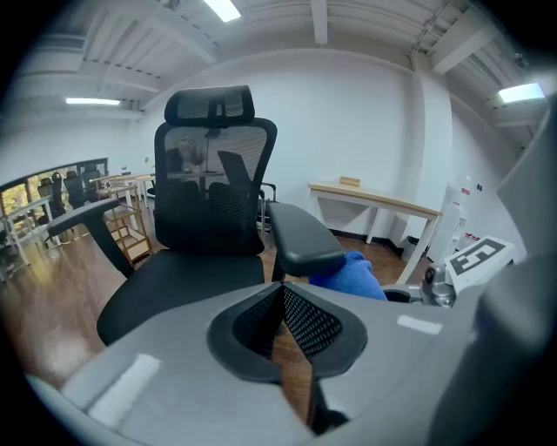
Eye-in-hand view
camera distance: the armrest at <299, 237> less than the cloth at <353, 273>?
No.
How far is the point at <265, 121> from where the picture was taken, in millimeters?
445 millimeters.
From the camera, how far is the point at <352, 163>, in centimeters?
143.2 centimeters.
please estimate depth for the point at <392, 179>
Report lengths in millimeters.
1337 millimeters.
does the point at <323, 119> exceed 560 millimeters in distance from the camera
Yes.
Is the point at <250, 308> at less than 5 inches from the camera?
Yes.
